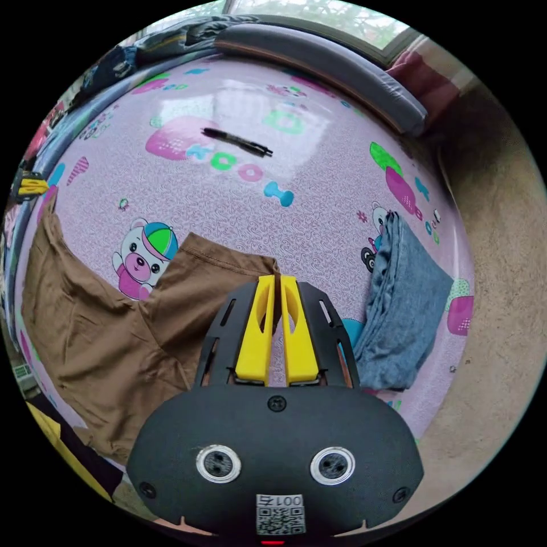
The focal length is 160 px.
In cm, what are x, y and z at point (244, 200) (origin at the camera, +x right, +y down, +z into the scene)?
(-5.3, -13.3, 25.0)

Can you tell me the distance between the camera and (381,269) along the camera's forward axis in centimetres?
27.0

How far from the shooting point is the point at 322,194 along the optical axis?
0.938 feet

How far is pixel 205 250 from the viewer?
0.758 feet

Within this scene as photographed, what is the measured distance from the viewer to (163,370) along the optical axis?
20.4 centimetres

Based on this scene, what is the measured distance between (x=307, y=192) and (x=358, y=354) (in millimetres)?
311

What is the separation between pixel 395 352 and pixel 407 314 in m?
0.078

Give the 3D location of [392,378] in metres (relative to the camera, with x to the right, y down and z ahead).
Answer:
(0.233, 0.197, 0.231)

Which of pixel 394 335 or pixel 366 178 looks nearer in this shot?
pixel 394 335

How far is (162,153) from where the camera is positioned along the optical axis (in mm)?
216

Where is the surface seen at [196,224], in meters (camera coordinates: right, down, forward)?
(-0.127, -0.087, 0.231)

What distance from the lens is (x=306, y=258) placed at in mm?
269

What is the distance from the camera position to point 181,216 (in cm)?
22.5

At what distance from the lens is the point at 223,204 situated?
24.2cm

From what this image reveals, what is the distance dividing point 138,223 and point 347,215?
396 millimetres

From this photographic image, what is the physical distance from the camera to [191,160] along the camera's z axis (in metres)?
0.232

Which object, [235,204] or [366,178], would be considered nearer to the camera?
[235,204]

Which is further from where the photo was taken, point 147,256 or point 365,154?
point 365,154

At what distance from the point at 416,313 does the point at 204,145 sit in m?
0.556

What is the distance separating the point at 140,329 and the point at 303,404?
0.915 ft

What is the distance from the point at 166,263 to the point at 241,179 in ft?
0.630
